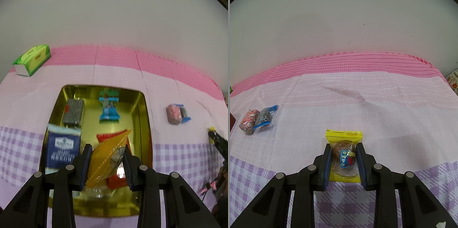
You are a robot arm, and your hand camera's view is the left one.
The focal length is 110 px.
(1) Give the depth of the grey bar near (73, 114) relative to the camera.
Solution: 20.1 cm from the camera.
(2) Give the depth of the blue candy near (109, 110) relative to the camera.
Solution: 22.4 cm from the camera.
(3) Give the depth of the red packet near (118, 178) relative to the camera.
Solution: 16.5 cm from the camera.
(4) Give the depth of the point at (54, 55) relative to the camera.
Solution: 35.0 cm from the camera.
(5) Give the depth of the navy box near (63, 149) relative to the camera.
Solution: 14.5 cm from the camera.
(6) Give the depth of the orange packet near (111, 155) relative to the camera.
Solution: 8.8 cm from the camera.
